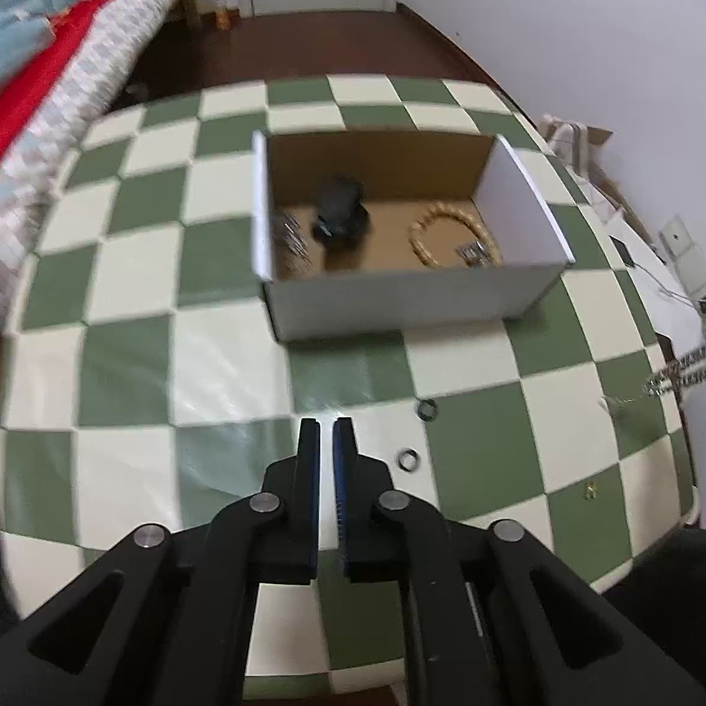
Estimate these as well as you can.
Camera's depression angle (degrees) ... 68
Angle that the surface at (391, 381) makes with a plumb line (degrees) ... 90
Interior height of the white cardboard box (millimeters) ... 71
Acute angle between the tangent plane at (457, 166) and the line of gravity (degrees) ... 4
